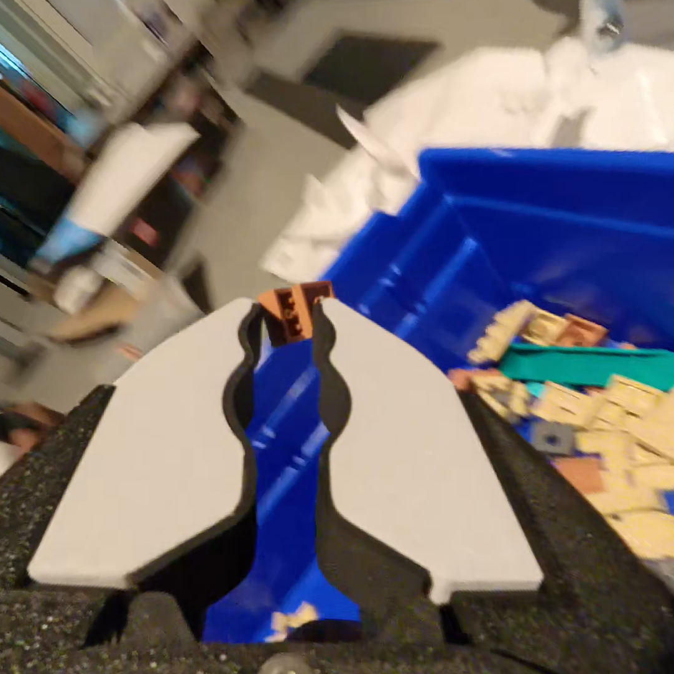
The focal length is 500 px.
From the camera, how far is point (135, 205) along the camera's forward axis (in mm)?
569

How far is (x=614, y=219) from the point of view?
7.02 inches

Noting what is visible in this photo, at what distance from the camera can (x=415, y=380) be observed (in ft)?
0.33

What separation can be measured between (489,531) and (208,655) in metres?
0.04

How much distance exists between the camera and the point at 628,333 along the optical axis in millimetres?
224

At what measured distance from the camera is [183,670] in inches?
1.92

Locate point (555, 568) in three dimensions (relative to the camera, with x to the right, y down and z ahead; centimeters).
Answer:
(2.8, 3.0, 6.9)

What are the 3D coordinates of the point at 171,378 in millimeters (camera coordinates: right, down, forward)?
(-33, 8, 93)

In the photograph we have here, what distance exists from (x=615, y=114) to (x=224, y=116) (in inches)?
21.04

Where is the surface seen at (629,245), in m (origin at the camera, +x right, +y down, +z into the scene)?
(0.097, -0.031, 0.182)

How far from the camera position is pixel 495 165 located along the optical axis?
19.6cm

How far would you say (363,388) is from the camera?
0.314ft

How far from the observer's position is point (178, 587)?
6.5 centimetres

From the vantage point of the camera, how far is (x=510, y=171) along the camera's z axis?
0.636 ft
